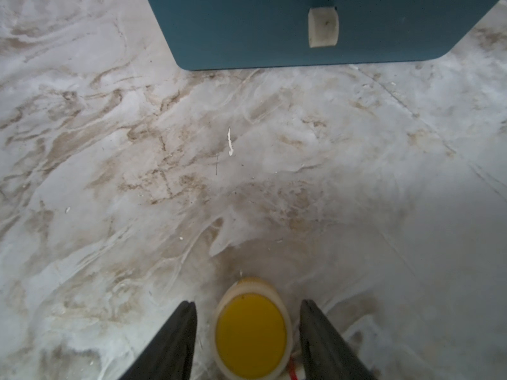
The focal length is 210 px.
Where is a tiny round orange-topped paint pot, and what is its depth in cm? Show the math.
Pixel: (251, 333)
Edges: (212, 329), (292, 329)
Span in pixels = 292 - 212 = 80 px
Real span ≈ 3.5 cm
Depth = focal length * real span / span in pixels = 210 * 3.5 / 80 = 9.2 cm
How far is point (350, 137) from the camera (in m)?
0.139
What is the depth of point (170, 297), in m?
0.121
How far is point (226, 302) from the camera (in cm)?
9.7
